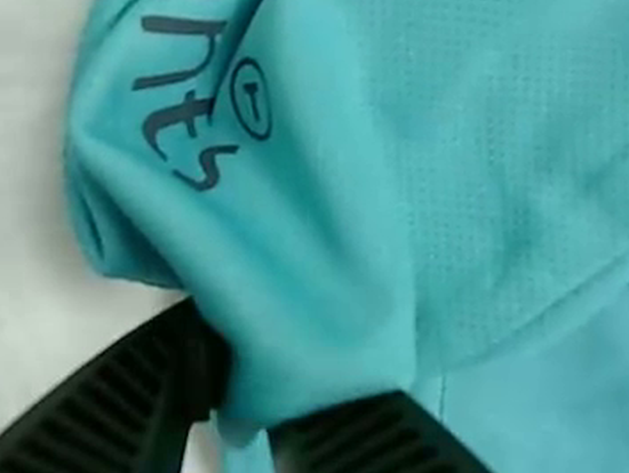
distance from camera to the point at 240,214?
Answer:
12.4 centimetres.
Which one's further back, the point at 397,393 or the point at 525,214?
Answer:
The point at 525,214.
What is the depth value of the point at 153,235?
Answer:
12.2 centimetres.
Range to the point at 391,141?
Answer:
12.6 centimetres.
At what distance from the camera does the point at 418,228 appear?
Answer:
13.0 centimetres.
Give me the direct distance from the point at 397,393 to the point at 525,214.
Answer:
3.9 centimetres.
